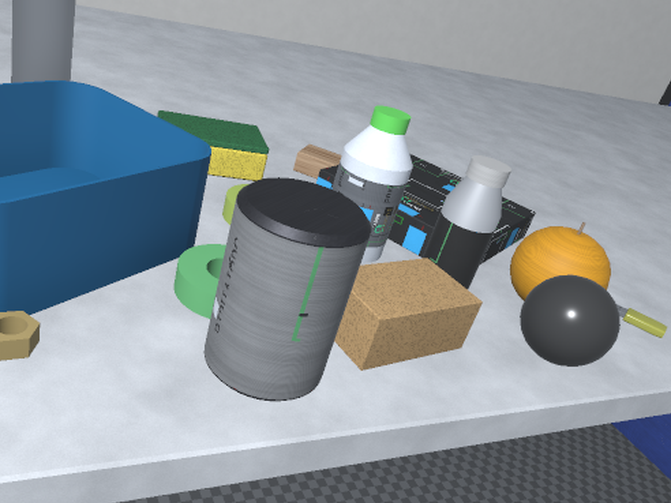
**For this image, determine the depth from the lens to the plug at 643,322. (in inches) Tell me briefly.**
The scene depth at the plug at 643,322 is 22.4 inches.

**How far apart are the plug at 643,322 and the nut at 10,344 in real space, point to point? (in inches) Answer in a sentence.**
The actual distance between the plug at 643,322 and the nut at 10,344 is close to 19.9 inches.

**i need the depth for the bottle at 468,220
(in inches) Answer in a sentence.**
From the look of it, the bottle at 468,220 is 18.8 inches from the camera.

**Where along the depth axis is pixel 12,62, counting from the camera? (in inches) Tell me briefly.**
The camera is separated from pixel 12,62 by 20.4 inches.

